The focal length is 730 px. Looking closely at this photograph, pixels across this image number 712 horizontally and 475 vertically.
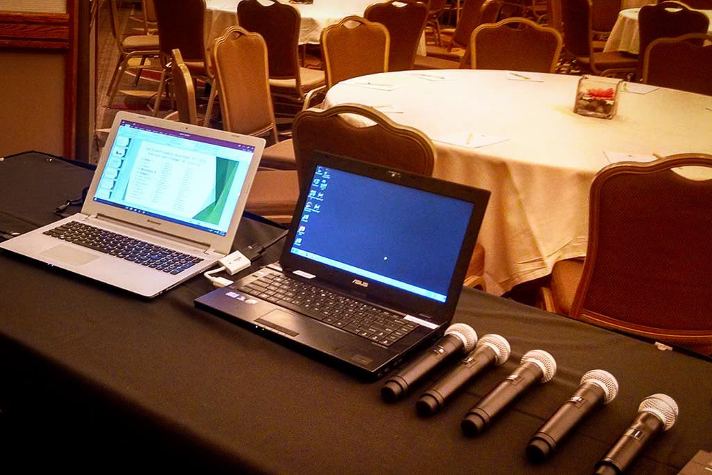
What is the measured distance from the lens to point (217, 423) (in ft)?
3.04

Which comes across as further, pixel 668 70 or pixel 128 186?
pixel 668 70

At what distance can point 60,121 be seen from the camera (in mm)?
2961

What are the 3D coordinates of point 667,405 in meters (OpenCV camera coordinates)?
(0.40, 0.22, 0.94)

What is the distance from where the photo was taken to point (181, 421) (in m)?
0.93

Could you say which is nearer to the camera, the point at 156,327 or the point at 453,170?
the point at 156,327

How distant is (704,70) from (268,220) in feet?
9.87

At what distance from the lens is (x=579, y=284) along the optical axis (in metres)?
2.02

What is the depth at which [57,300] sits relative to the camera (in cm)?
122

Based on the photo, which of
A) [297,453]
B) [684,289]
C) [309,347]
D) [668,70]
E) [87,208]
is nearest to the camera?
[297,453]

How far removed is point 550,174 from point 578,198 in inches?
4.7

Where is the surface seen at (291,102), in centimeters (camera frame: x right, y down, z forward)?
(-53, -110, 596)

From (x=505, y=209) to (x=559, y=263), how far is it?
24 centimetres

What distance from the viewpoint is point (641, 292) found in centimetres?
194

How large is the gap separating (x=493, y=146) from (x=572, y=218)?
1.14ft

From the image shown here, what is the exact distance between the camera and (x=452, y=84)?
11.1 feet

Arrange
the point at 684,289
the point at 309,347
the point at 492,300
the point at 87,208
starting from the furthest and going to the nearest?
the point at 684,289, the point at 87,208, the point at 492,300, the point at 309,347

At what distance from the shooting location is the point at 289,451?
0.88 metres

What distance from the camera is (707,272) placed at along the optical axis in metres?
1.84

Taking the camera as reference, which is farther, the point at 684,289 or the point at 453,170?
the point at 453,170

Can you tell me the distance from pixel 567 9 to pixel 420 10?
1337 mm

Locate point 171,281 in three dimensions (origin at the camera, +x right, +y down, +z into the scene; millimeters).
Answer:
(-327, 78, 1291)

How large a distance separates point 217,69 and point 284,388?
225 centimetres
